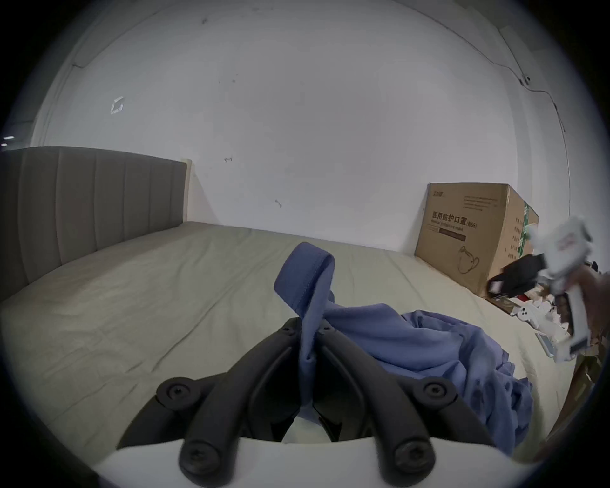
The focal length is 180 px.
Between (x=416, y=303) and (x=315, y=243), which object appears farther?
(x=315, y=243)

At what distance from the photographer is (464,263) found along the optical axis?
0.644 metres

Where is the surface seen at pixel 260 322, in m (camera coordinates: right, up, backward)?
(-0.077, -0.135, -0.288)

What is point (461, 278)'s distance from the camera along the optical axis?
25.55 inches

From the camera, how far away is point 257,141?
0.902 m

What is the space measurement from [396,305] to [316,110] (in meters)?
1.050

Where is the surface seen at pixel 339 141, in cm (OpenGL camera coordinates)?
(19.7, 59.1, -91.4)

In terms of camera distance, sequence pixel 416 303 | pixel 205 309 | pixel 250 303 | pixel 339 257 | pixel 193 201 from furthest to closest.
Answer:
pixel 193 201, pixel 339 257, pixel 416 303, pixel 250 303, pixel 205 309

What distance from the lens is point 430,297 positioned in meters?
0.469

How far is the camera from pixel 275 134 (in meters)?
0.894

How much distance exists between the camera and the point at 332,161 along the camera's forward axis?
0.945 meters

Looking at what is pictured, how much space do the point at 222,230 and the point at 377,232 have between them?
0.894 meters

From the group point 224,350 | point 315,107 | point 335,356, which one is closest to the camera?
point 335,356

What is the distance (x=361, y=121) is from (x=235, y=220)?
3.138 ft

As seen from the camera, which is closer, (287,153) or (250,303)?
(250,303)

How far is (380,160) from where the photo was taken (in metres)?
0.944

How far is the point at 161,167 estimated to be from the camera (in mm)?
644

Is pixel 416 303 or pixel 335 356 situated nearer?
pixel 335 356

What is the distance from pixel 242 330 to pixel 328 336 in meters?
0.228

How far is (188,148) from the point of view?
0.882m

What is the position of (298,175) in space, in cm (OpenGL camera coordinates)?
(-4.0, 38.8, -96.3)

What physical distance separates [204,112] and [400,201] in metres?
1.374

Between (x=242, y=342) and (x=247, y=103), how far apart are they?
3.893 feet
